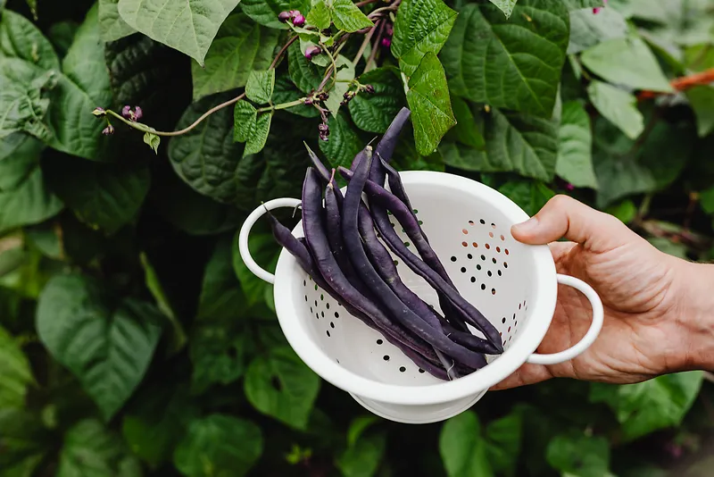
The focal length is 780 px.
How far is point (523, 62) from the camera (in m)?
0.515
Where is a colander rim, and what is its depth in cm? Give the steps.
Pixel: (444, 388)
Endpoints: (294, 350), (554, 280)
Apparent span = √((554 - 294)² + (350 - 280)²) = 269 px
Actual span ≈ 14.6 cm
Depth = focal length × actual span / apparent span = 780 × 14.6 / 269 = 42.3 cm
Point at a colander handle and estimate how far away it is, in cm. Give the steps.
Pixel: (588, 334)
Endpoints: (556, 364), (592, 288)
Apparent span = √((592 - 556)² + (364 - 288)²) = 84 px
Actual span ≈ 4.6 cm
Depth = focal length × actual span / apparent span = 780 × 4.6 / 84 = 42.7 cm
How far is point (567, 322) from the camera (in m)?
0.599
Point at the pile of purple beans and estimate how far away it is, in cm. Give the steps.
Pixel: (375, 269)
Endpoints: (308, 148), (466, 373)
Apparent span = √((466 - 308)² + (373 - 148)²) = 275 px
Actual span ≈ 16.2 cm
Depth = focal length × actual span / apparent span = 780 × 16.2 / 275 = 45.9 cm
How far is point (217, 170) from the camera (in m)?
0.527
